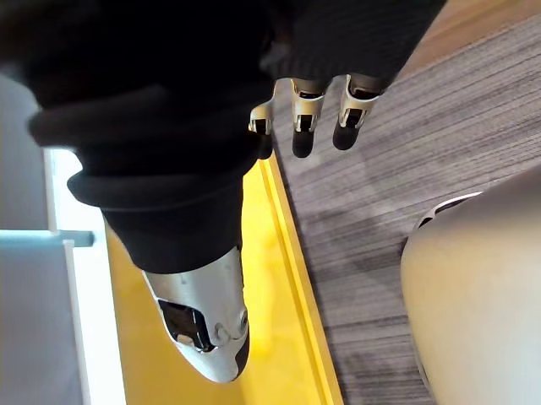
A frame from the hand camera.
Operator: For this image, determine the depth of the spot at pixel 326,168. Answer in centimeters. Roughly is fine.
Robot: about 61 cm
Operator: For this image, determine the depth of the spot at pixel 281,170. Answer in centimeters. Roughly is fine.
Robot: about 67 cm
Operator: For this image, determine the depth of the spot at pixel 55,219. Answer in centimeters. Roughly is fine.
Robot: about 83 cm
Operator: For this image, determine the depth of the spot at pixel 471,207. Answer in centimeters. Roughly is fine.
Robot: about 14 cm
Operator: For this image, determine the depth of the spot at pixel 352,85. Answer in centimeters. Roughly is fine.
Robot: about 12 cm
